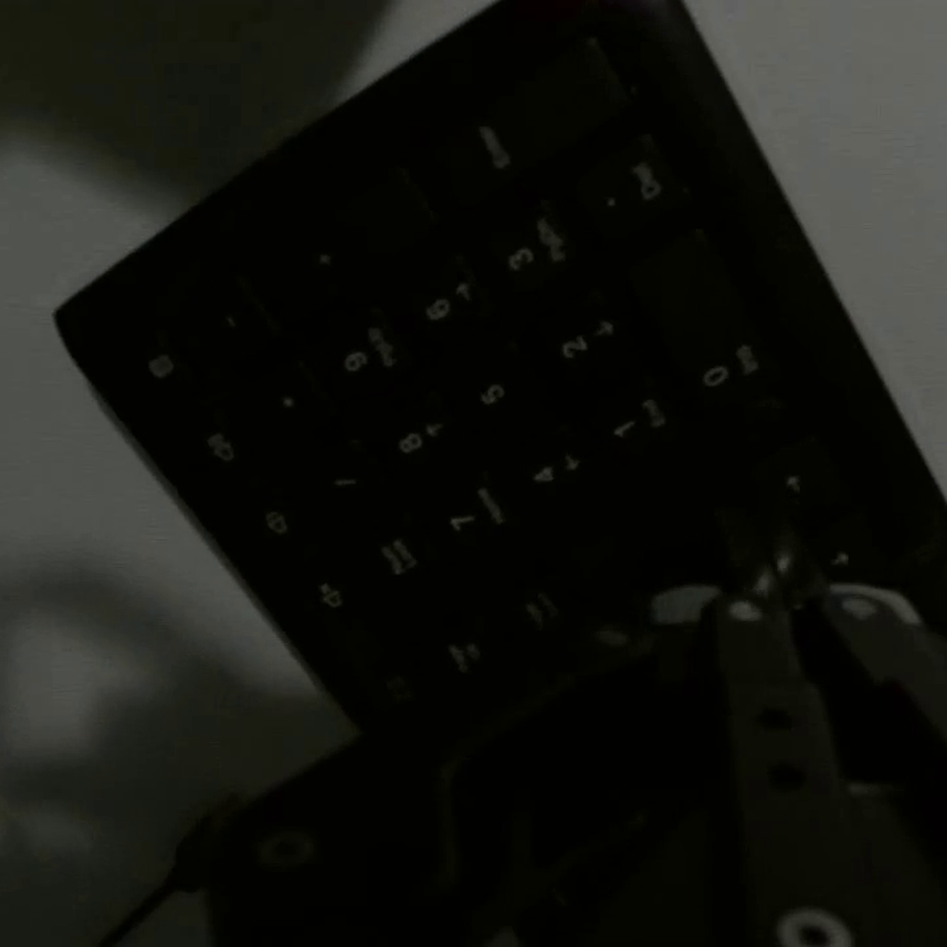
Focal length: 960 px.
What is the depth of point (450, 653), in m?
0.209
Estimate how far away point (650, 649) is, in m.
0.121
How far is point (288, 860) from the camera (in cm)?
8.8
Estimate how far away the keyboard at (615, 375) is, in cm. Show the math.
Actual size ≈ 13.4 cm
Opposite edges: (239, 575), (820, 267)
Size in pixels = sqrt((820 - 239)^2 + (575 - 267)^2) = 658 px
Distance from the camera = focal length * actual size / size in pixels = 960 * 13.4 / 658 = 19.6 cm
